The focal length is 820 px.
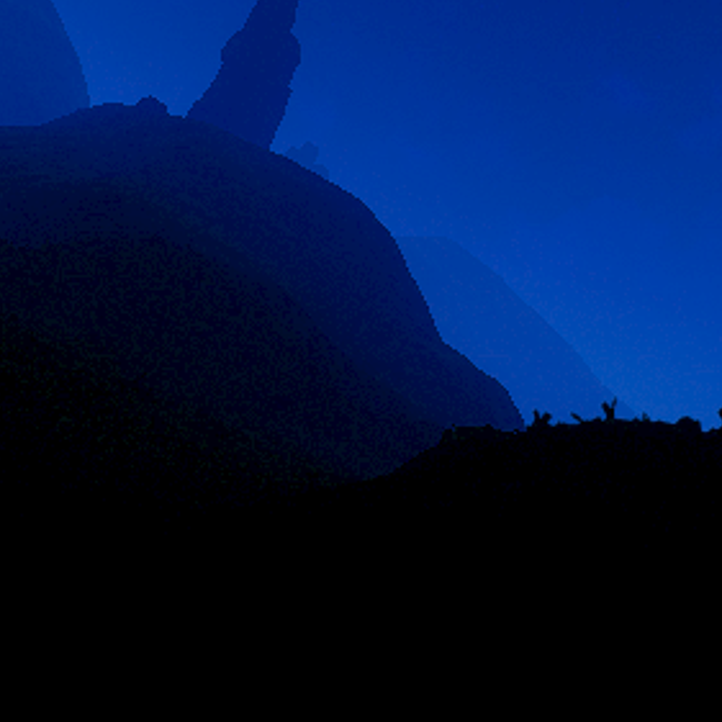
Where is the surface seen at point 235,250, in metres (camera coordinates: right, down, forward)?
(-9.00, -7.77, 58.27)

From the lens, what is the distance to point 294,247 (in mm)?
68787

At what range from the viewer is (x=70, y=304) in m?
32.3

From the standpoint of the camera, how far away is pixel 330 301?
64893 millimetres

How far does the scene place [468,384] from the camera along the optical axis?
70121mm

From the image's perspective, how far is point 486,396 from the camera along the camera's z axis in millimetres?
70613

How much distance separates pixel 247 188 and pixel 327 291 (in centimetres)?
1384

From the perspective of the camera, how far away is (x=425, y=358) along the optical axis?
69.7 metres

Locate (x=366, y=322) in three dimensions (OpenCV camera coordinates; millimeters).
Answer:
(378, -3094, 67225)

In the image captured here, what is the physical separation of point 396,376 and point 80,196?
27285 millimetres

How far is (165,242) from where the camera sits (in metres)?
42.2

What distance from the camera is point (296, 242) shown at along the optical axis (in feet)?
232

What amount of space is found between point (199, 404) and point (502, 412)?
1898 inches

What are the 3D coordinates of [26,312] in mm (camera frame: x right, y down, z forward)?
(-11803, -1597, 28304)

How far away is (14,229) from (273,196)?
31864mm

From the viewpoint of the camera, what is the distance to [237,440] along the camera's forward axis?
22002mm

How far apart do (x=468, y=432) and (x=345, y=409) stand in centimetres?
2597
